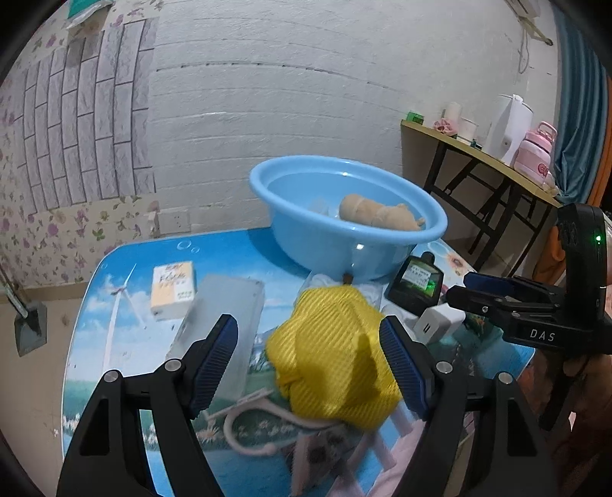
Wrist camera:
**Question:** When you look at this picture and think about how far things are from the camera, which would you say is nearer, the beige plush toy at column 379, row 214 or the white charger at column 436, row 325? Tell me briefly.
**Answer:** The white charger is in front.

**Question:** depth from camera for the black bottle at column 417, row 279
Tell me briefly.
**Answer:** Estimated at 26.4 cm.

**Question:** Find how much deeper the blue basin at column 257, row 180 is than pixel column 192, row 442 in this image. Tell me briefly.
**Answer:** by 20.7 cm

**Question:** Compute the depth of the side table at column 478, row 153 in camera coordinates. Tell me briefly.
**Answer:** Roughly 50.4 cm from the viewpoint.

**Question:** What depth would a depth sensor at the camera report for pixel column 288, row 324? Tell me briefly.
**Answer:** I'd estimate 16.5 cm.

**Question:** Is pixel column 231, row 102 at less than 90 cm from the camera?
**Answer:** yes

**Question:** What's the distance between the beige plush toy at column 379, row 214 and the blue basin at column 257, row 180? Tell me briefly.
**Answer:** Roughly 14.2 cm.

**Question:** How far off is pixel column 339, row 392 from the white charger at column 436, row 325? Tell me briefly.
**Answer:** It comes to 12.3 cm.

